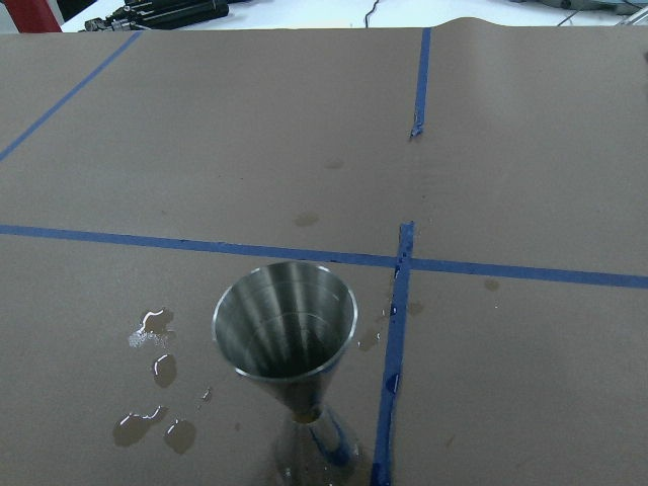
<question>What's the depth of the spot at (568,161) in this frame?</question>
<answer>roughly 384mm</answer>
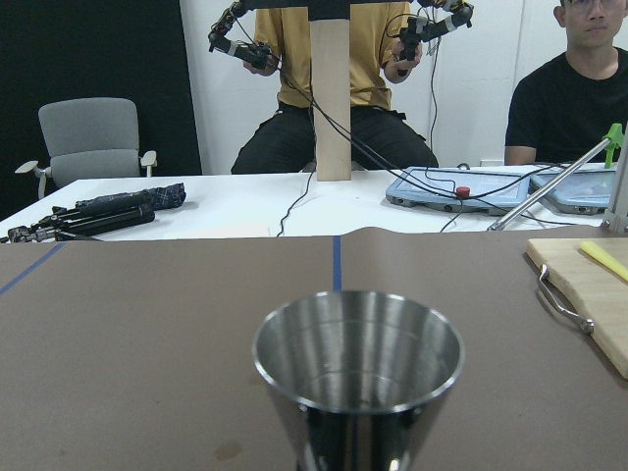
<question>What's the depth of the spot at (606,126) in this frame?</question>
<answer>roughly 1381mm</answer>
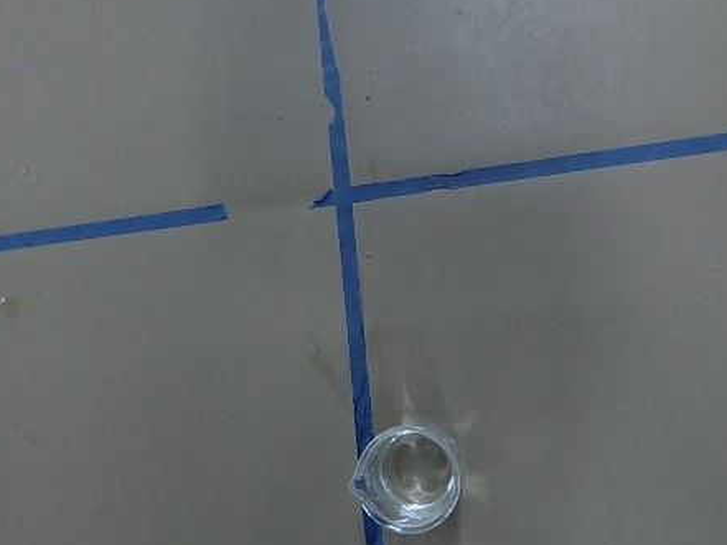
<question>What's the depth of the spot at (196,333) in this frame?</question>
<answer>roughly 454mm</answer>
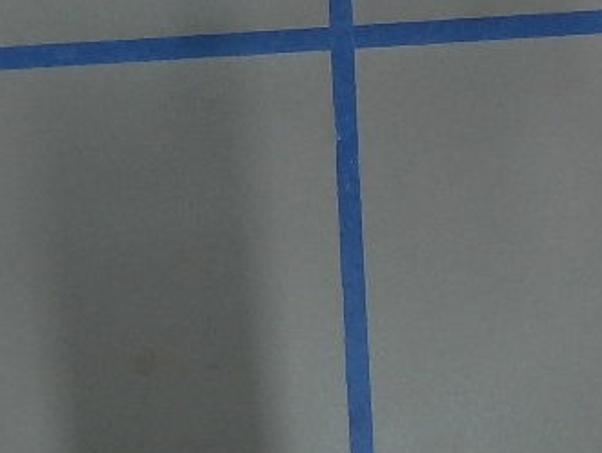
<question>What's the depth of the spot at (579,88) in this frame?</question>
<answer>roughly 351mm</answer>
